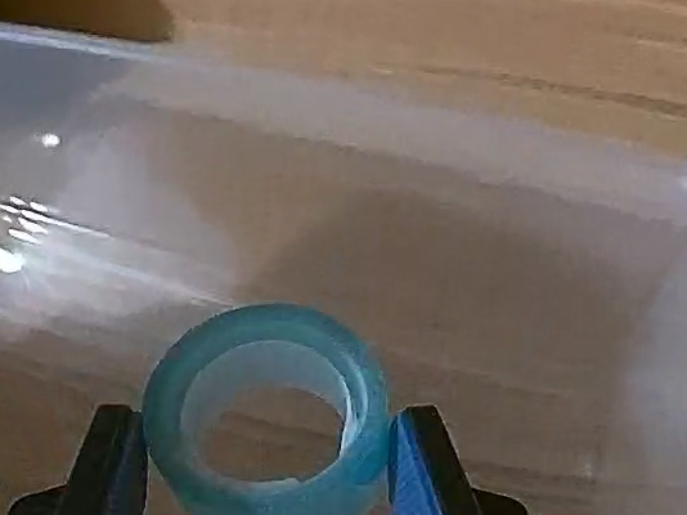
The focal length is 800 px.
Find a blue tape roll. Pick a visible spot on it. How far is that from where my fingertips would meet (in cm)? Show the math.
Where the fingertips would meet: pixel (266, 454), depth ≈ 12.9 cm
Blue tape roll: pixel (248, 348), depth ≈ 12.9 cm
Ahead = object depth − fingertip depth = 12.9 − 12.9 = 0.0 cm
Right of the fingertips ≈ -0.3 cm
Down from the fingertips ≈ -1.8 cm
Straight-line distance = √(ahead² + right² + down²) = √(0.0² + (-0.3)² + (-1.8)²) = 1.8 cm
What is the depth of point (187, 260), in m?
0.24
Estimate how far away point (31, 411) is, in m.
0.21
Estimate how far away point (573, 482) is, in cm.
18.4
